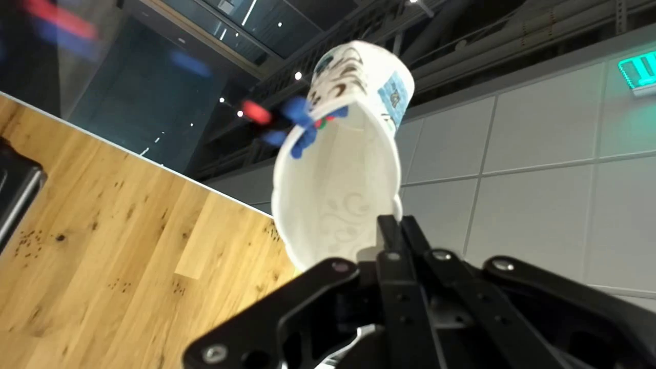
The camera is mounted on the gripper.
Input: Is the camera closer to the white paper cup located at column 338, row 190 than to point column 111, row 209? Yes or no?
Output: yes
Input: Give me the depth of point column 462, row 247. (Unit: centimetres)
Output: about 176.7 cm
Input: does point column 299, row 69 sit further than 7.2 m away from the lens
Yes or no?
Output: no
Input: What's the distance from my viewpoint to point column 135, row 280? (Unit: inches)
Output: about 57.9 in
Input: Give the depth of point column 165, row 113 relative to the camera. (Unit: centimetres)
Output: about 492.7 cm
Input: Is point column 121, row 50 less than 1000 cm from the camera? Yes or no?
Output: yes
